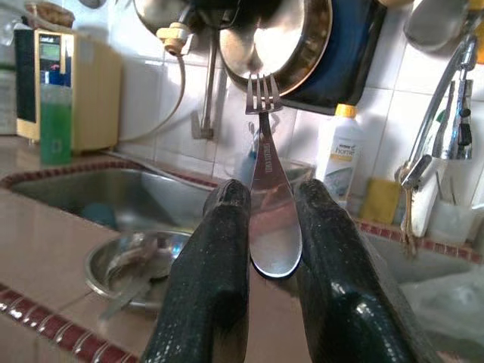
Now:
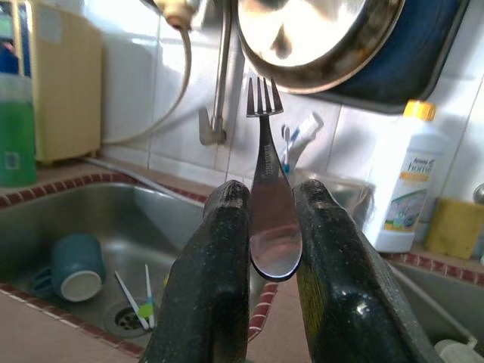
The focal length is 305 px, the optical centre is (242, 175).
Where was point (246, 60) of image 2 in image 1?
[227, 75]
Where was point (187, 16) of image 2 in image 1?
[179, 46]
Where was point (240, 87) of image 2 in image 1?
[223, 96]
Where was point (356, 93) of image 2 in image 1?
[303, 99]
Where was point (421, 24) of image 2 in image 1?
[344, 50]
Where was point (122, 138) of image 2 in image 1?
[134, 137]
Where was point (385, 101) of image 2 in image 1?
[324, 104]
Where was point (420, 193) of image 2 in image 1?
[347, 170]
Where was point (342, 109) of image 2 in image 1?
[297, 111]
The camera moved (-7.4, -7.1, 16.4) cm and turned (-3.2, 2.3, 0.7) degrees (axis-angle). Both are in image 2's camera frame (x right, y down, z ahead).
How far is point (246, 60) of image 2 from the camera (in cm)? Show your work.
Same point in image 1: (227, 75)
Lens distortion: small
Corrected for the turn = (227, 75) rotated by (3.2, -2.3, -0.7) degrees = (213, 56)
Parallax in x = 213 − 246 = -33 px
Pixels from centre = 213 − 242 = -29 px
Depth = (focal length × move right − pixels from centre × move ahead) ÷ parallax = (305 × (-7.4) − (-29) × 16.4) ÷ (-33) = (-2257 − (-475.6)) ÷ (-33) = -1781.4 ÷ (-33) = 54.0 cm
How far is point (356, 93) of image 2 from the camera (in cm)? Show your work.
Same point in image 1: (303, 99)
Lens distortion: small
Corrected for the turn = (303, 99) rotated by (3.2, -2.3, -0.7) degrees = (290, 81)
Parallax in x = 290 − 356 = -66 px
Pixels from centre = 290 − 242 = 48 px
Depth = (focal length × move right − pixels from centre × move ahead) ÷ parallax = (305 × (-7.4) − 48 × 16.4) ÷ (-66) = (-2257 − 787.2) ÷ (-66) = -3044.2 ÷ (-66) = 46.1 cm
